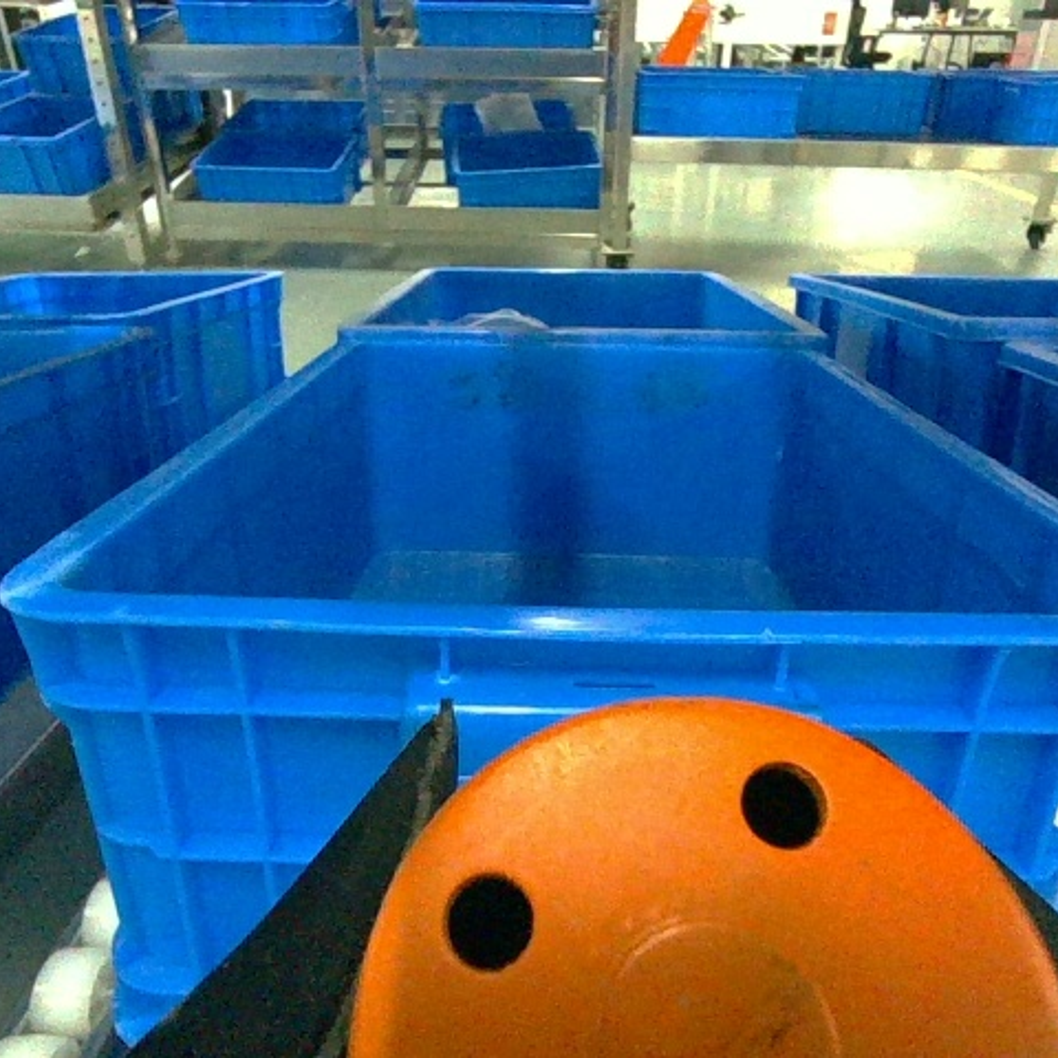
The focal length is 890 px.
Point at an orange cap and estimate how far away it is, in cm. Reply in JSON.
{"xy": [697, 904], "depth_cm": 6.2}
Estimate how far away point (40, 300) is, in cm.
103.3
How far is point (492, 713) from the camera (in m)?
0.21
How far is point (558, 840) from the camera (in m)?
0.07
